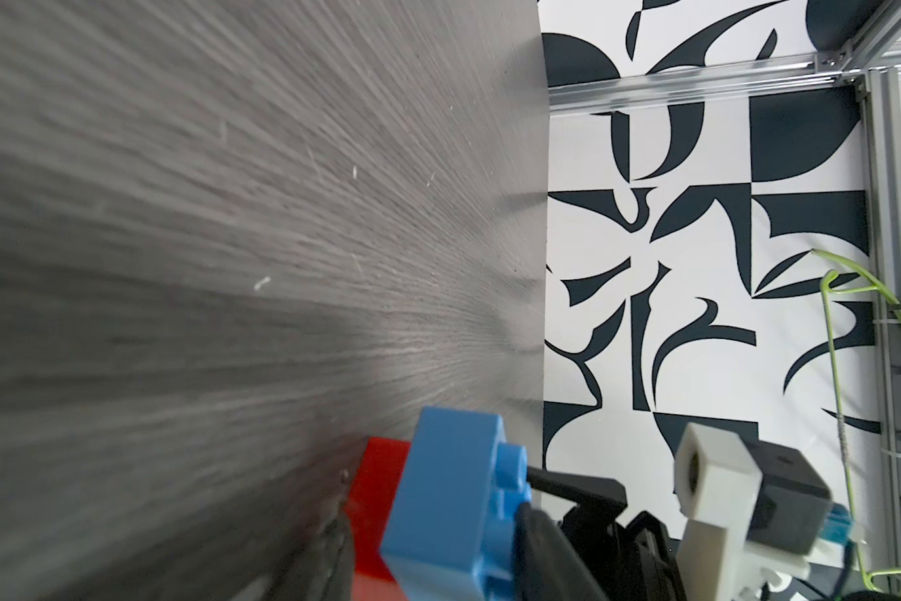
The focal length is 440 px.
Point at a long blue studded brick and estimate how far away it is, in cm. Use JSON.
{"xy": [465, 486], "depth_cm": 8.5}
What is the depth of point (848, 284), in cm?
59.3
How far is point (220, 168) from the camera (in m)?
0.068
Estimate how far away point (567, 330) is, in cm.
71.2
